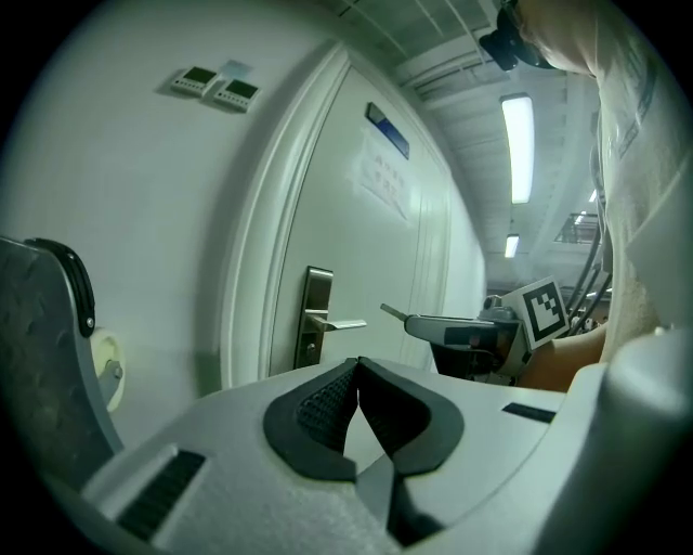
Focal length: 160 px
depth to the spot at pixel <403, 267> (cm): 64.1
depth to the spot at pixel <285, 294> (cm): 34.3
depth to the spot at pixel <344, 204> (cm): 43.3
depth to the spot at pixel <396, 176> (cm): 58.5
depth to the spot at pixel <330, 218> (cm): 40.7
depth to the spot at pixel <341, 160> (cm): 41.2
